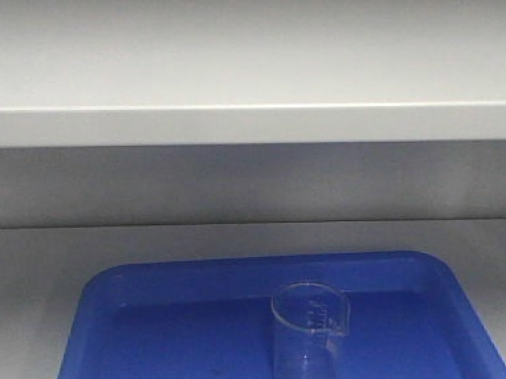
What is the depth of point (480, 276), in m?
0.644
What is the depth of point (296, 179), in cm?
72.4
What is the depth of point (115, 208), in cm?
72.4
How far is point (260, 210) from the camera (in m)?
0.742
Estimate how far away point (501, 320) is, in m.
0.585
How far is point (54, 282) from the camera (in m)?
0.633
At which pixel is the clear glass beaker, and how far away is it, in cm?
(306, 357), 52.6 cm
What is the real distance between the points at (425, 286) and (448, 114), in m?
0.342
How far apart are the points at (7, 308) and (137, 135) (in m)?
0.383
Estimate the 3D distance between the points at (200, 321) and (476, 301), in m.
0.257
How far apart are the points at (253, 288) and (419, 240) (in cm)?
20.0
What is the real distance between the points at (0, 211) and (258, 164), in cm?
29.2
